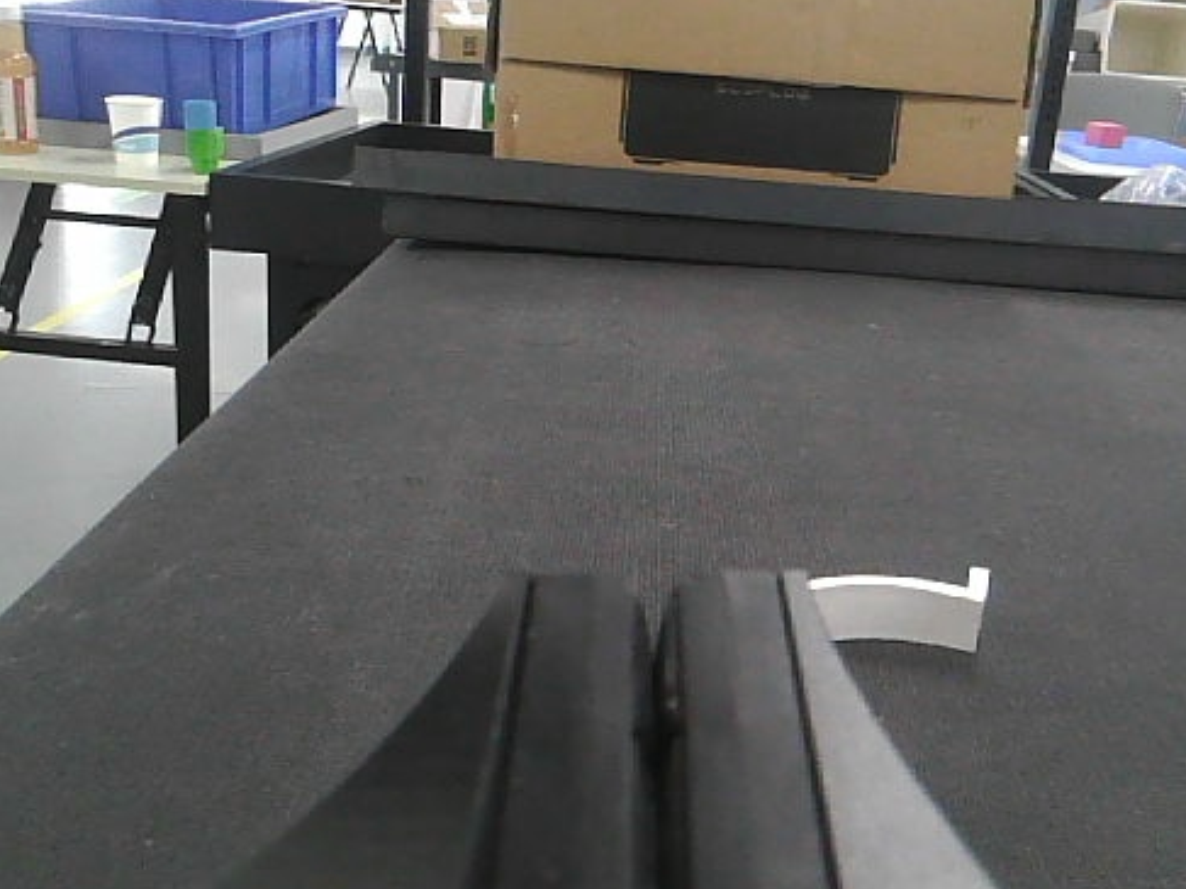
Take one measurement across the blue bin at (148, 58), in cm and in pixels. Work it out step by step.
Actual size ≈ 44.3 cm
Endpoints: (27, 49), (338, 73)
Apparent size = √((338 - 27)² + (73 - 49)²) = 312 px
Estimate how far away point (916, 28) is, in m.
1.010
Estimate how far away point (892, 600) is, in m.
0.461
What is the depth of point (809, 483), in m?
0.600
